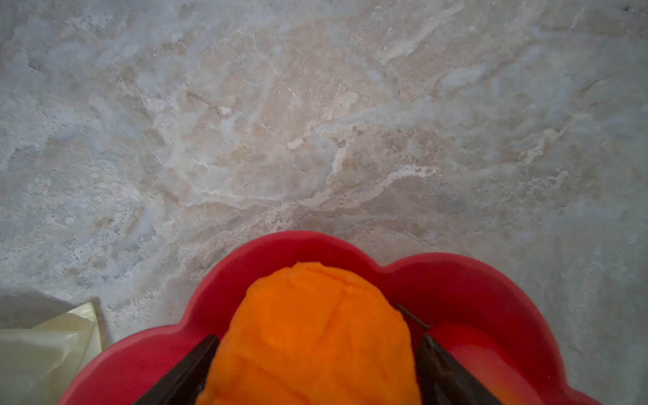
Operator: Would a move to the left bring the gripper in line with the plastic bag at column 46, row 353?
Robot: Yes
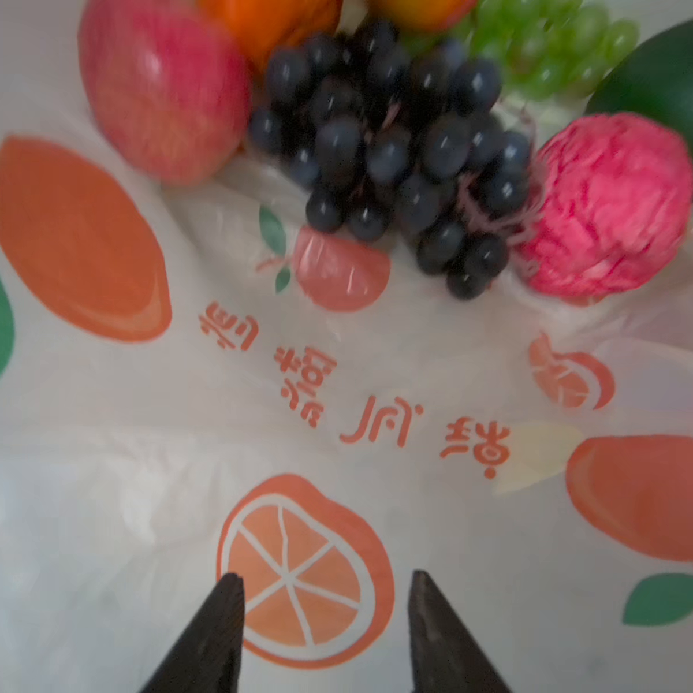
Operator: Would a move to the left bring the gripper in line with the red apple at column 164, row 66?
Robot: Yes
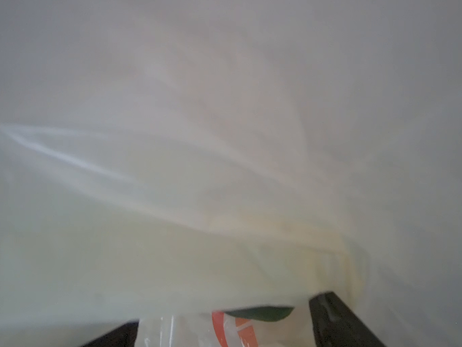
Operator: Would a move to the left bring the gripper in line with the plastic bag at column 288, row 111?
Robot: No
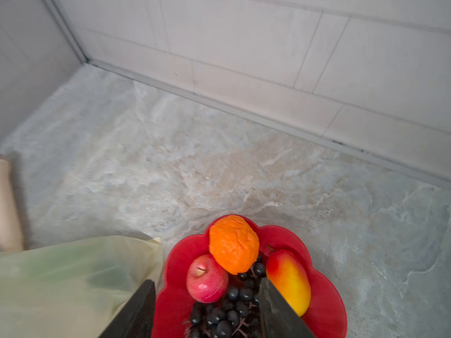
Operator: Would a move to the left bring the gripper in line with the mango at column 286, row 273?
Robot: No
